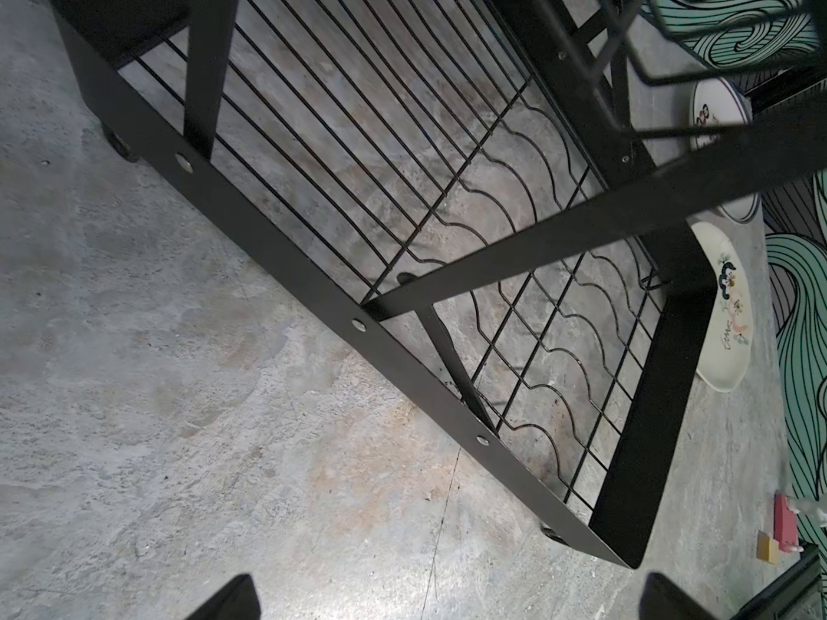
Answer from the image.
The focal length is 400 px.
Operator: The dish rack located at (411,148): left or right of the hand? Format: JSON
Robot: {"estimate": "left"}
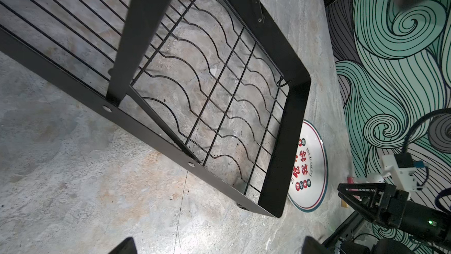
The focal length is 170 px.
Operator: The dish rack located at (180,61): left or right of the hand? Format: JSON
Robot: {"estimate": "left"}
